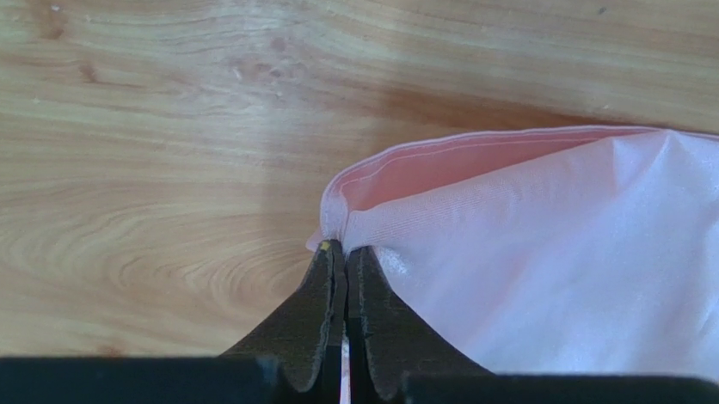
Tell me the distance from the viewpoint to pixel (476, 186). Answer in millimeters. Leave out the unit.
190
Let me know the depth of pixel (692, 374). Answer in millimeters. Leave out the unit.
270
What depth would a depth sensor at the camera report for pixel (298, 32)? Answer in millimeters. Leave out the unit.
214
